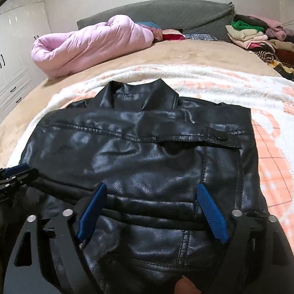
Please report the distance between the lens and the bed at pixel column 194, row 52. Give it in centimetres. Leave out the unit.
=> 64.4
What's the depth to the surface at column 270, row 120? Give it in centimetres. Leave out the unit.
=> 20.7
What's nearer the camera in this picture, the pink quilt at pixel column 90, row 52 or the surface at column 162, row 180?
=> surface at column 162, row 180
